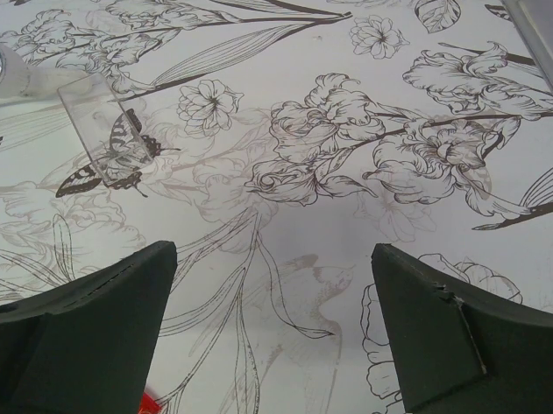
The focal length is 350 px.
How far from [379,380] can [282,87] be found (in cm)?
23.2

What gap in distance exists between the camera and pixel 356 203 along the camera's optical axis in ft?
0.790

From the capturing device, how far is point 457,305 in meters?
0.081

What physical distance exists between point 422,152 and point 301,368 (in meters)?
0.179

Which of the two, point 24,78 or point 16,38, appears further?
point 16,38

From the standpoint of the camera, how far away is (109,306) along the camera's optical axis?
0.091 m

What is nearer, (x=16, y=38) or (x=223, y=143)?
(x=223, y=143)

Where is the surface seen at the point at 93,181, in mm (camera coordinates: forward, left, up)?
(252, 135, 19)

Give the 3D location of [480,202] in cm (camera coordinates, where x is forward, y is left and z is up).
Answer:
(24.0, -14.4, 0.3)

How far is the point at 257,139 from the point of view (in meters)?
0.270

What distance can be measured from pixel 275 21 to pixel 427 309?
1.082 ft

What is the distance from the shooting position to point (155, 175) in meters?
0.254

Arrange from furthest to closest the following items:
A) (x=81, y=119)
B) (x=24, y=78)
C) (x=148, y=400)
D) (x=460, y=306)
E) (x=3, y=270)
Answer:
(x=81, y=119) > (x=24, y=78) > (x=3, y=270) > (x=148, y=400) > (x=460, y=306)

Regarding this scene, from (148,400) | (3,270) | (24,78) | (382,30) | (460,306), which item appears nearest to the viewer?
(460,306)

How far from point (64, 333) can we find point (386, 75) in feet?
1.004

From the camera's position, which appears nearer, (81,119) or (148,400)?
(148,400)

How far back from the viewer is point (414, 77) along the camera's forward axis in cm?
30.2

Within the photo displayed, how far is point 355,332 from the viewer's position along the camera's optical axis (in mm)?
200

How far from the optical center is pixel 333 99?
290 mm

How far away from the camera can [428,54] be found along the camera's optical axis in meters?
0.317

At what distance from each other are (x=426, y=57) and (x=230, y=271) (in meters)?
0.264

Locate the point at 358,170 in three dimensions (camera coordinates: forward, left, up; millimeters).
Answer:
(254, -60, 27)

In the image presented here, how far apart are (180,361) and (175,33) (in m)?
0.297
